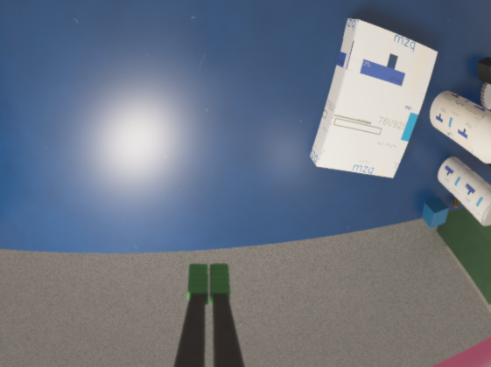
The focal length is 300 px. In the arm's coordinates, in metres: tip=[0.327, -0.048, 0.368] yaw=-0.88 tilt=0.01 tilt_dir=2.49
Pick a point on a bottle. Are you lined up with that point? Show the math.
Bottle: at (477, 130)
Going straight down, the gripper lands at: (210, 88)
Offset right in the image ≈ 0.331 m
Offset up in the image ≈ -0.001 m
Image right, in the arm's axes = (cos(yaw), sin(yaw)) = (cos(-0.88), sin(-0.88)) = (0.637, -0.771)
Image up, in the arm's axes = (-sin(yaw), cos(yaw)) = (0.771, 0.637)
Move = offset right · image right + offset up · image up = 0.331 · (0.637, -0.771) + (-0.001) · (0.771, 0.637) = (0.210, -0.256) m
New position = tip + move = (0.327, -0.048) + (0.210, -0.256) = (0.537, -0.304) m
Distance to move = √(0.210² + (-0.256)²) = 0.331 m
Lined up (within 0.02 m)? 0.331 ≥ 0.02, so no
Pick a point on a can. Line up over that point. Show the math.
Can: at (471, 190)
Going straight down, the gripper lands at: (210, 88)
Offset right in the image ≈ 0.390 m
Offset up in the image ≈ -0.102 m
Image right, in the arm's axes = (cos(yaw), sin(yaw)) = (cos(-0.88), sin(-0.88)) = (0.637, -0.771)
Image up, in the arm's axes = (-sin(yaw), cos(yaw)) = (0.771, 0.637)
Move = offset right · image right + offset up · image up = 0.390 · (0.637, -0.771) + (-0.102) · (0.771, 0.637) = (0.170, -0.366) m
New position = tip + move = (0.327, -0.048) + (0.170, -0.366) = (0.497, -0.414) m
Distance to move = √(0.170² + (-0.366)²) = 0.404 m
Lined up before moving (within 0.02 m)? 0.404 ≥ 0.02, so no
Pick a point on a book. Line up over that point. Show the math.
Book: at (372, 100)
Going straight down, the gripper lands at: (210, 88)
Offset right in the image ≈ 0.200 m
Offset up in the image ≈ 0.002 m
Image right, in the arm's axes = (cos(yaw), sin(yaw)) = (cos(-0.88), sin(-0.88)) = (0.637, -0.771)
Image up, in the arm's axes = (-sin(yaw), cos(yaw)) = (0.771, 0.637)
Move = offset right · image right + offset up · image up = 0.200 · (0.637, -0.771) + 0.002 · (0.771, 0.637) = (0.129, -0.153) m
New position = tip + move = (0.327, -0.048) + (0.129, -0.153) = (0.456, -0.201) m
Distance to move = √(0.129² + (-0.153)²) = 0.200 m
Lined up before moving (within 0.02 m)? 0.200 ≥ 0.02, so no
